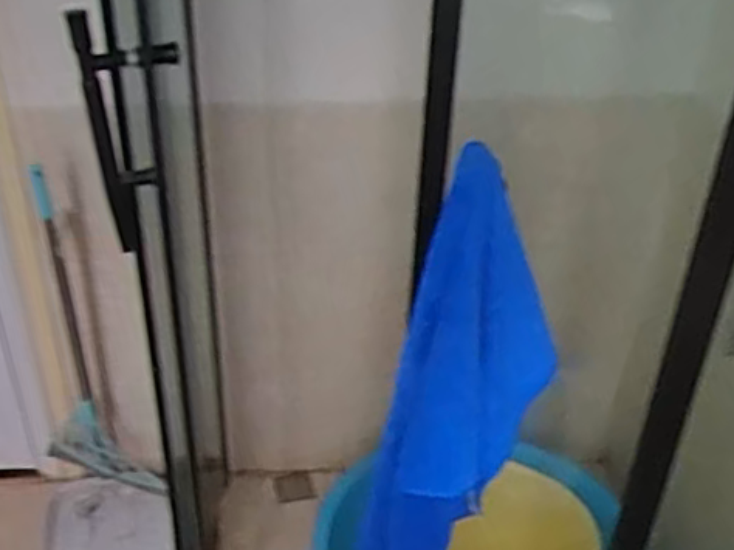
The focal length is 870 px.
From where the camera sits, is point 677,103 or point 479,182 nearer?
point 479,182

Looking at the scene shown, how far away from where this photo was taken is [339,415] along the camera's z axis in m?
2.05

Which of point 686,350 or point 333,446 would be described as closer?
point 686,350

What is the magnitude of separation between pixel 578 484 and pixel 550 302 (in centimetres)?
37.3

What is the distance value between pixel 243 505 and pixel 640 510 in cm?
126.7

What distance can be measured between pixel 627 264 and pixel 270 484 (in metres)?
0.93

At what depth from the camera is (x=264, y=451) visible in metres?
2.12

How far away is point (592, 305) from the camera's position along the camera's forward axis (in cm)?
183.6

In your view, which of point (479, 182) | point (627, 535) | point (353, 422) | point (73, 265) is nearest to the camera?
point (479, 182)

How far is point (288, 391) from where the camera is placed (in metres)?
2.02

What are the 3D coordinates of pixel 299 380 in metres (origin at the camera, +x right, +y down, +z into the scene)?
(-0.156, 0.244, 2.001)

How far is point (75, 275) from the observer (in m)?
1.69

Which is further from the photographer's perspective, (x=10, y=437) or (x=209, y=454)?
(x=209, y=454)

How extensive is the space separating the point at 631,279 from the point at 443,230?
132.4 cm

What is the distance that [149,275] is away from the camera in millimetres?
1633

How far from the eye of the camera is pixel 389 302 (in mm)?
1844

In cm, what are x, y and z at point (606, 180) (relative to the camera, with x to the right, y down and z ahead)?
(47.2, -18.6, 174.7)

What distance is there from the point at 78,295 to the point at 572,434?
3.611ft

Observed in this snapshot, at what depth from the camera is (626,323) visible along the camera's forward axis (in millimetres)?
1851

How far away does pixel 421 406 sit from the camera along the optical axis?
701 millimetres

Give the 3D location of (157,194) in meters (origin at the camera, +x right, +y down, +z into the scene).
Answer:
(-0.342, -0.131, 1.404)

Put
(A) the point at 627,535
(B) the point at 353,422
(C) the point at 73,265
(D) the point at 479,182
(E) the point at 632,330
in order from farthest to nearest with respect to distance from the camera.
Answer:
(B) the point at 353,422, (E) the point at 632,330, (C) the point at 73,265, (A) the point at 627,535, (D) the point at 479,182

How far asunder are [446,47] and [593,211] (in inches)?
46.57
